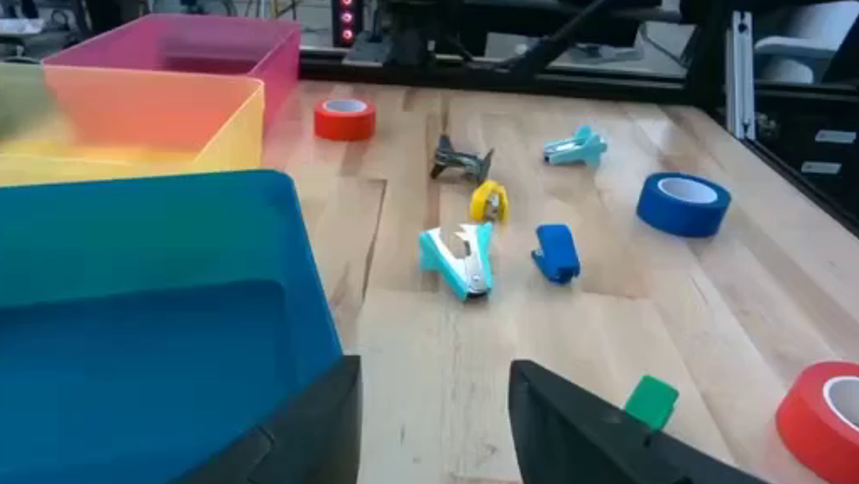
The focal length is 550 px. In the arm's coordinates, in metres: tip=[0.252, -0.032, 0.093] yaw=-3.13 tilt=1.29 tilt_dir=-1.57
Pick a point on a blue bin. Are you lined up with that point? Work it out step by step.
Blue bin: pixel (87, 324)
Spot straight below the gripper: below the image
Gap right in the image ≈ -0.179 m
Gap up in the image ≈ 0.167 m
Image right, in the arm's axes = (cos(yaw), sin(yaw)) = (cos(-3.13), sin(-3.13)) = (-1.000, -0.012)
Image up, in the arm's axes = (-sin(yaw), cos(yaw)) = (0.012, -1.000)
Move = gap right × image right + gap up × image up = -0.179 × (-1.000, -0.012) + 0.167 × (0.012, -1.000) = (0.181, -0.165) m
New position = tip + move = (0.252, -0.032) + (0.181, -0.165) = (0.433, -0.197) m
Distance to move = √(0.181² + (-0.165)²) = 0.245 m
Lined up (within 0.02 m)? 0.245 ≥ 0.02, so no
